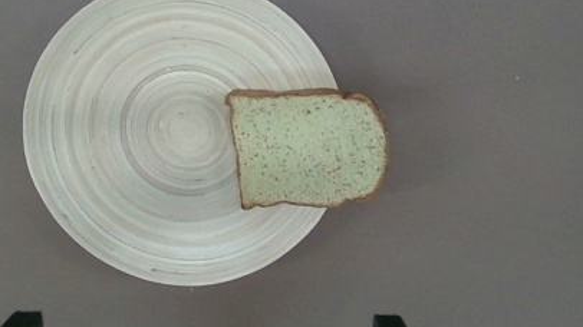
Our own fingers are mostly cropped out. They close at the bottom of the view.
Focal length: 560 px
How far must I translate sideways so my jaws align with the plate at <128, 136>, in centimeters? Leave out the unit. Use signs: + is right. -10.4
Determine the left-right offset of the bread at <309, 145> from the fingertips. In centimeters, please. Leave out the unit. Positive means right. +6.7
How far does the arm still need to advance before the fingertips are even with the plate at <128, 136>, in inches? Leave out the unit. 14.9
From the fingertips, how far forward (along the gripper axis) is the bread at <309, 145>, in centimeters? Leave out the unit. 34.0
